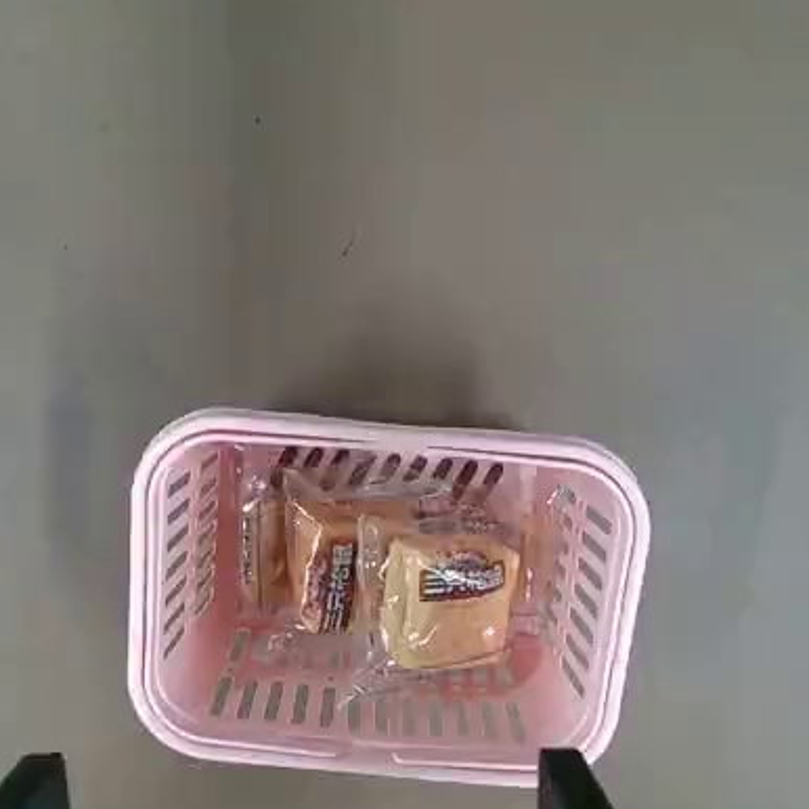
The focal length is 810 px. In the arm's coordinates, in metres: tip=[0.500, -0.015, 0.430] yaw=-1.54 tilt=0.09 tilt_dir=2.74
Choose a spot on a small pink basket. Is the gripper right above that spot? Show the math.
Small pink basket: at (172, 592)
Spot straight below the gripper: (367, 429)
Error right in the image ≈ -0.111 m
Error up in the image ≈ -0.078 m
Image right, in the arm's axes = (cos(yaw), sin(yaw)) = (cos(-1.54), sin(-1.54)) = (0.031, -1.000)
Image up, in the arm's axes = (-sin(yaw), cos(yaw)) = (1.000, 0.031)
Move = error right * image right + error up * image up = -0.111 * (0.031, -1.000) + (-0.078) * (1.000, 0.031) = (-0.081, 0.109) m
Goal = tip + move = (0.500, -0.015) + (-0.081, 0.109) = (0.419, 0.094) m
Distance to move = sqrt((-0.081)^2 + 0.109^2) = 0.136 m
Lined up (within 0.02 m)? 0.136 >= 0.02, so no
